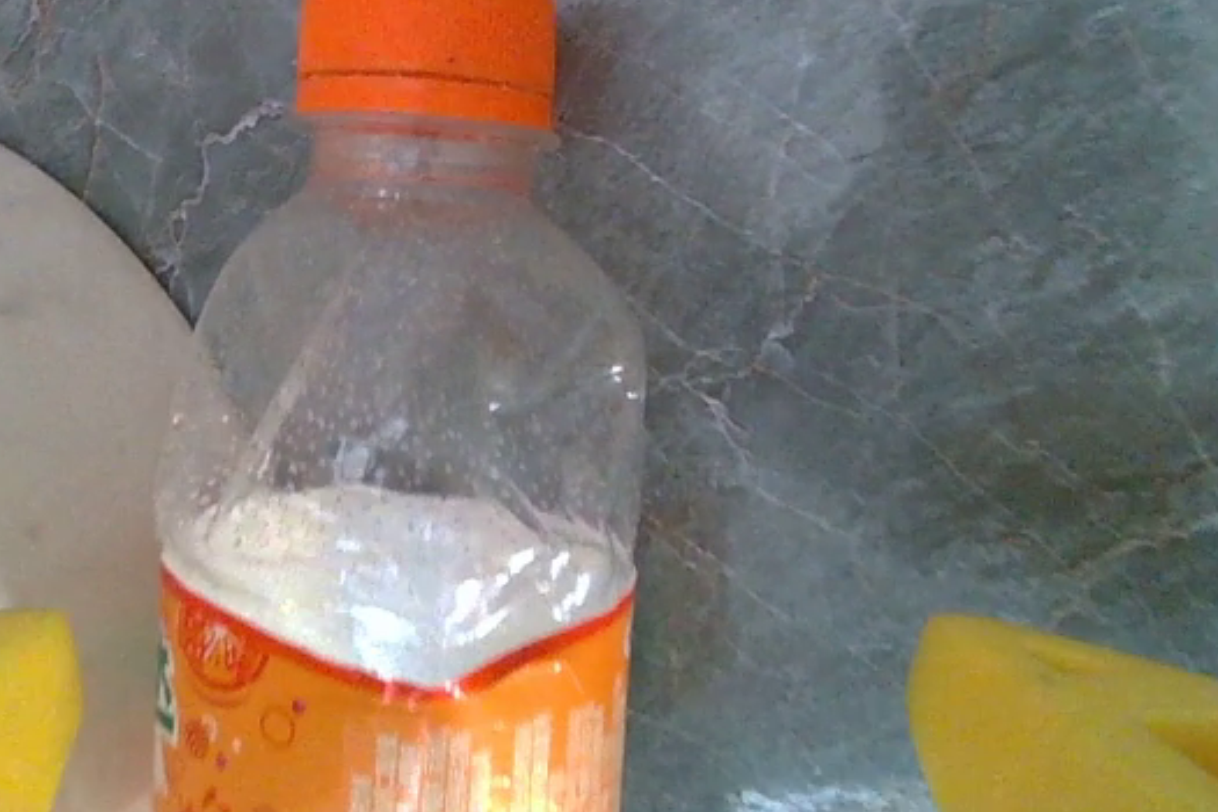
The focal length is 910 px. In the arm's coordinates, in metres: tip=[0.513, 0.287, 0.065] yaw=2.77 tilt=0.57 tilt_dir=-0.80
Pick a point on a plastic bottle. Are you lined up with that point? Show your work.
Plastic bottle: pixel (397, 483)
Where the gripper would land: (495, 653)
Offset right in the picture ≈ -0.010 m
Offset up in the picture ≈ 0.018 m
Picture right, in the arm's axes = (cos(yaw), sin(yaw)) = (cos(2.77), sin(2.77)) = (-0.932, 0.363)
Picture up, in the arm's axes = (-sin(yaw), cos(yaw)) = (-0.363, -0.932)
Move = offset right × picture right + offset up × picture up = -0.010 × (-0.932, 0.363) + 0.018 × (-0.363, -0.932) = (0.003, -0.020) m
Target = tip + move = (0.513, 0.287) + (0.003, -0.020) = (0.516, 0.267) m
Length of the move = √(0.003² + (-0.020)²) = 0.02022 m
Lined up (within 0.02 m)? 0.02022 ≥ 0.02, so no
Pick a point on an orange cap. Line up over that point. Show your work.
Orange cap: pixel (439, 35)
Where the gripper would land: (495, 653)
Offset right in the picture ≈ -0.014 m
Offset up in the picture ≈ 0.062 m
Picture right, in the arm's axes = (cos(yaw), sin(yaw)) = (cos(2.77), sin(2.77)) = (-0.932, 0.363)
Picture up, in the arm's axes = (-sin(yaw), cos(yaw)) = (-0.363, -0.932)
Move = offset right × picture right + offset up × picture up = -0.014 × (-0.932, 0.363) + 0.062 × (-0.363, -0.932) = (-0.009, -0.063) m
Target = tip + move = (0.513, 0.287) + (-0.009, -0.063) = (0.504, 0.224) m
Length of the move = √((-0.009)² + (-0.063)²) = 0.064 m
Lined up already (within 0.02 m)? 0.064 ≥ 0.02, so no
